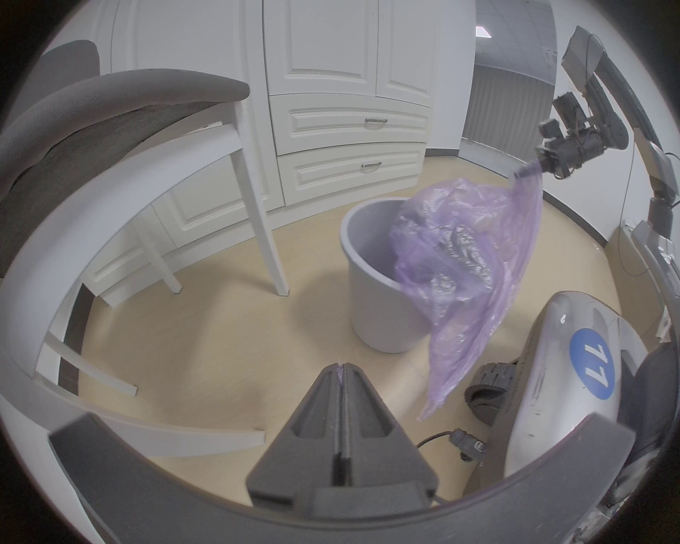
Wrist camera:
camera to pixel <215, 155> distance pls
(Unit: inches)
6.3 inches
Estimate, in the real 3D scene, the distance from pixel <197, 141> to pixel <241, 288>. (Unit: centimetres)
41.8 centimetres
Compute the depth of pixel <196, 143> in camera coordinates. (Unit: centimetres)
12.9 centimetres
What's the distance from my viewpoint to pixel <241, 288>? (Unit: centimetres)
48.4 centimetres
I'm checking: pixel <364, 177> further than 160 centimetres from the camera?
Nope
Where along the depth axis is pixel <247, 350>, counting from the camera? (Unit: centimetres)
36.7 centimetres
